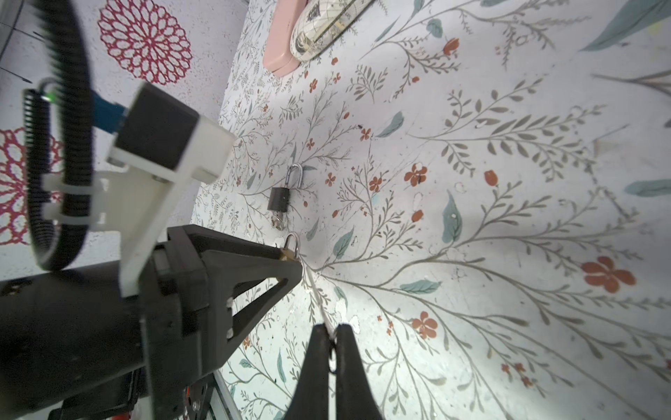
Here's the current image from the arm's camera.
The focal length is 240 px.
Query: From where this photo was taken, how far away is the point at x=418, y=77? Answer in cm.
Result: 19.1 centimeters.
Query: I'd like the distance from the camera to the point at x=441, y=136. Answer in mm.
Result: 167 millimeters.
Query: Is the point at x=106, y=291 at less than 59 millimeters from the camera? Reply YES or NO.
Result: NO.
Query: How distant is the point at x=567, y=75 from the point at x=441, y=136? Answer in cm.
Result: 6.6 centimeters.
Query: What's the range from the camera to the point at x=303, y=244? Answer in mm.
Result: 251 millimeters.
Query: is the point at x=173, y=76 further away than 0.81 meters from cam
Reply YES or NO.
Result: NO.
